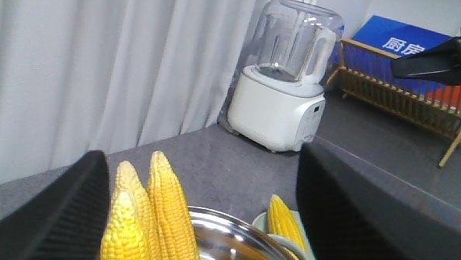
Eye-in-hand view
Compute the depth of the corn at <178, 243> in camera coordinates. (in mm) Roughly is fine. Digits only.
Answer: 411
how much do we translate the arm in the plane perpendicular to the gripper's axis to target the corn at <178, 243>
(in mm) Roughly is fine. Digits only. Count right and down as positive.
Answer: [-20, 243]
